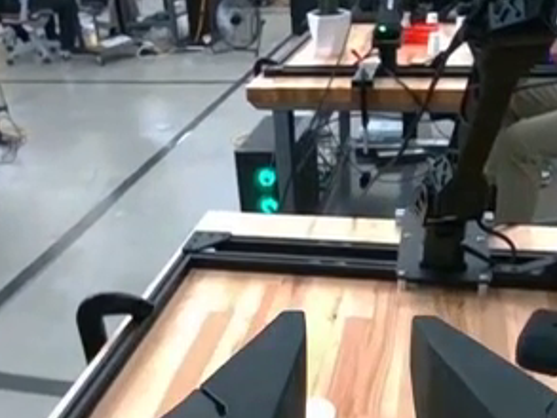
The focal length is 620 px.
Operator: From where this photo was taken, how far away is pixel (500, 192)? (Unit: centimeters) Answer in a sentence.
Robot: The estimated depth of pixel (500, 192) from the camera is 215.5 centimeters.
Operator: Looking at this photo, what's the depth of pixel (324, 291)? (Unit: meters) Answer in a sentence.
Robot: From the viewpoint of this photo, pixel (324, 291) is 0.838 meters away.
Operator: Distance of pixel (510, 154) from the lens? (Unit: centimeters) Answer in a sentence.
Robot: Seen from the camera, pixel (510, 154) lies at a depth of 208.0 centimeters.
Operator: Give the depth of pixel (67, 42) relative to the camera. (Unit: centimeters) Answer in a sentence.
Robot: Pixel (67, 42) is at a depth of 616.0 centimeters.
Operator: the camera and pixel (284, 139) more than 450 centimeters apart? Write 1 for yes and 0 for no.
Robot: 0
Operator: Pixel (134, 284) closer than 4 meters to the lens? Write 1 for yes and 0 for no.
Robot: 1
